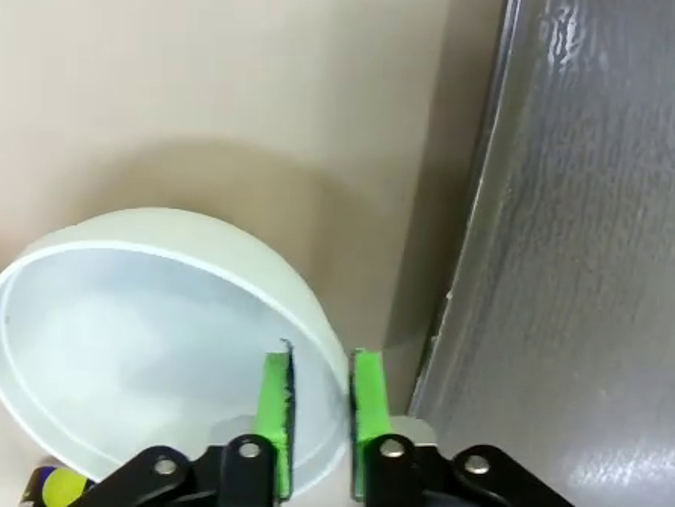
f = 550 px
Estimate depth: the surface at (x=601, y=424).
About 21.2 centimeters.
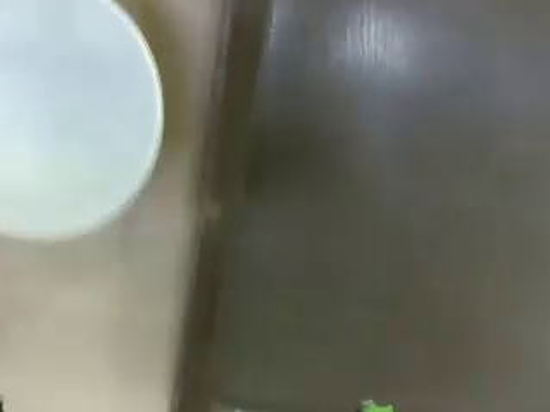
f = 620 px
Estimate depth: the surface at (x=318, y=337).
About 33.8 centimeters.
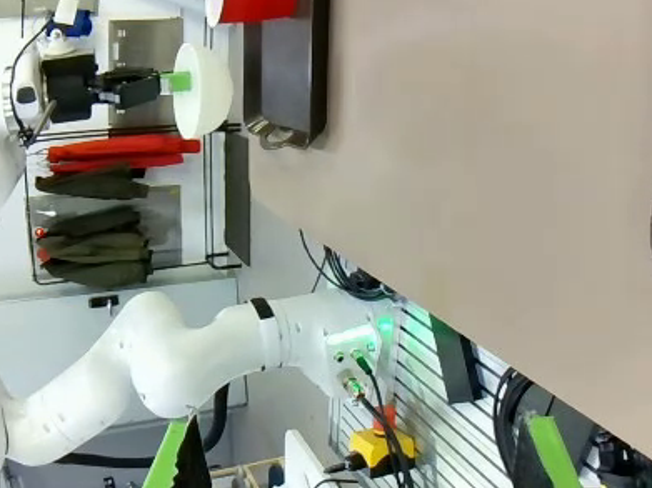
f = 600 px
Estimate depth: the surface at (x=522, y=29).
About 41.6 centimeters.
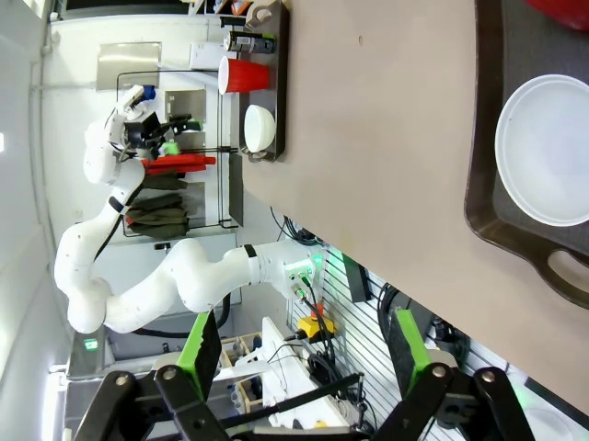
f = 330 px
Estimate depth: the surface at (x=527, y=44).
About 22.5 centimeters.
